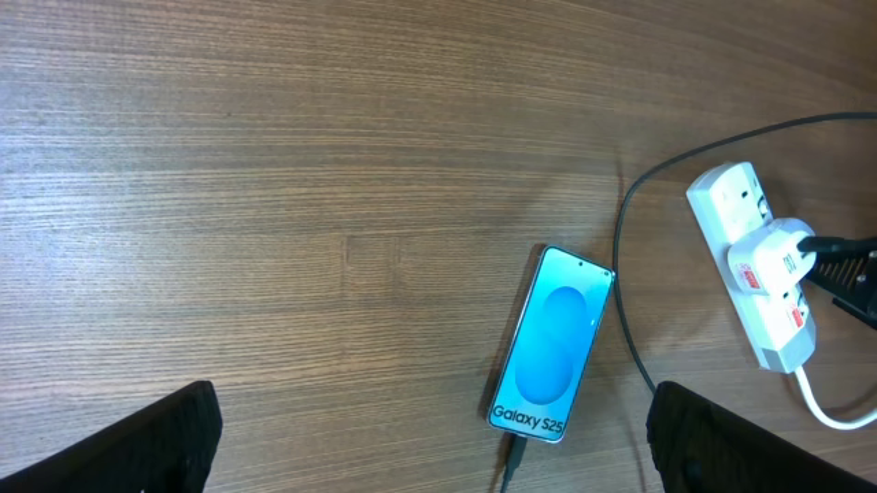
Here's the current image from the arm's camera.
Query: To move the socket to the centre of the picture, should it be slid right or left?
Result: left
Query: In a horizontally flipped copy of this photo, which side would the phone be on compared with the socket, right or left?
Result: right
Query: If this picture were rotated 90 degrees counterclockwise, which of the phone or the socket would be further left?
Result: the socket
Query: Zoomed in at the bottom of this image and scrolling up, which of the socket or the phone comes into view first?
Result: the phone
